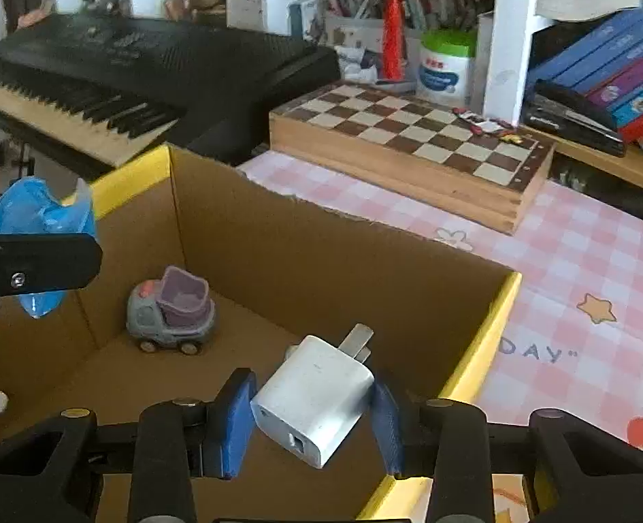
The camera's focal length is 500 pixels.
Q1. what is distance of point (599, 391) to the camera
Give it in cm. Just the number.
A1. 30

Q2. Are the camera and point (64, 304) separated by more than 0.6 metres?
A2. Nope.

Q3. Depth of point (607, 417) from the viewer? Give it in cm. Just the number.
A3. 29

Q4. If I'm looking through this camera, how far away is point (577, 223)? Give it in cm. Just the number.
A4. 46

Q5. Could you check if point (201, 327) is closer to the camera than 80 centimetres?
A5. Yep.

